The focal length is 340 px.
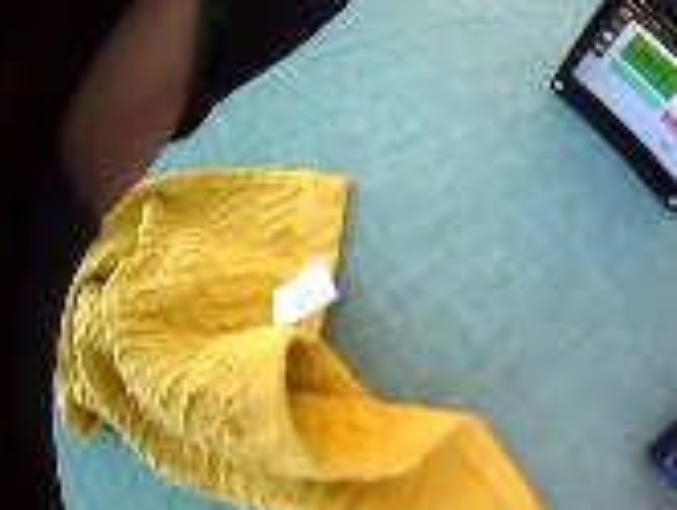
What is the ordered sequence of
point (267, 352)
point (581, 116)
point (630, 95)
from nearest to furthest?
point (267, 352)
point (630, 95)
point (581, 116)

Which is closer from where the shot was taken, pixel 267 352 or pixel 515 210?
pixel 267 352

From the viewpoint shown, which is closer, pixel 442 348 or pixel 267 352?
pixel 267 352

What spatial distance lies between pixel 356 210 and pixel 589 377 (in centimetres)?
14.4

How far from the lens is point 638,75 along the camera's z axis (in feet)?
0.391

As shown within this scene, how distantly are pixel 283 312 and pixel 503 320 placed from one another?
0.101m

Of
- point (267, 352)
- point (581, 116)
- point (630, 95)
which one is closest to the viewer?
point (267, 352)

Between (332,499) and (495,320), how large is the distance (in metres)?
0.108

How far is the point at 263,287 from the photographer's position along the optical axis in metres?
0.161

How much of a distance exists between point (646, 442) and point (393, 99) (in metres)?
0.248

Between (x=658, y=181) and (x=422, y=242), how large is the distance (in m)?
0.156

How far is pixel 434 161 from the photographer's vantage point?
17.5cm

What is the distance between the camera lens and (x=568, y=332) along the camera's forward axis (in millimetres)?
128

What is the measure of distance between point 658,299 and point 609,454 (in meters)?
0.096

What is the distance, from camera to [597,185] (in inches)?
6.00

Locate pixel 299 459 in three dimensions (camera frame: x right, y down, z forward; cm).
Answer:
(-1.8, 5.6, 9.2)

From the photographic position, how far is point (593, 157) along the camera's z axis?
16.0cm

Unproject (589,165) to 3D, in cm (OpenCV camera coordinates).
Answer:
(13.9, -6.2, 15.8)

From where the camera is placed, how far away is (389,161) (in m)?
0.180

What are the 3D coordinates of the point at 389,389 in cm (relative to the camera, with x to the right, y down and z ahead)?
(1.9, 5.7, 13.9)

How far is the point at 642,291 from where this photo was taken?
125 mm

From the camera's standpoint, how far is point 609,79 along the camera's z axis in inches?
5.45

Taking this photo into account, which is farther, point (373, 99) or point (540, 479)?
point (373, 99)
